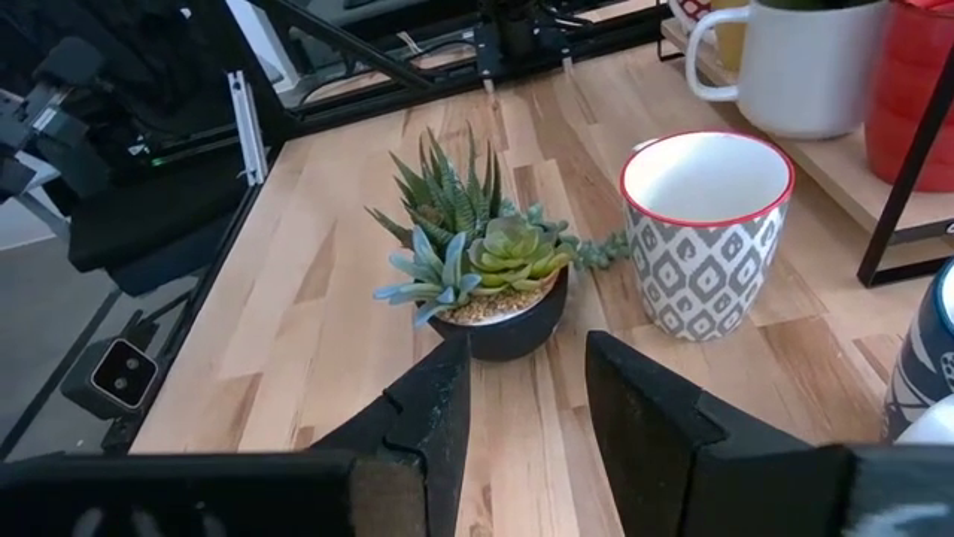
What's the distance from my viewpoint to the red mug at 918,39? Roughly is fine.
around 24 centimeters
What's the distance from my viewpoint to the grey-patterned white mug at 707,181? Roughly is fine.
around 29 centimeters
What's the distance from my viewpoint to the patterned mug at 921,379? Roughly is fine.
around 18 centimeters
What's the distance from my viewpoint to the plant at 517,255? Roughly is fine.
around 29 centimeters
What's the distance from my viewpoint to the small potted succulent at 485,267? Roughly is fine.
around 28 centimeters
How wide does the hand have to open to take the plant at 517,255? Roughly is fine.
around 6 centimeters
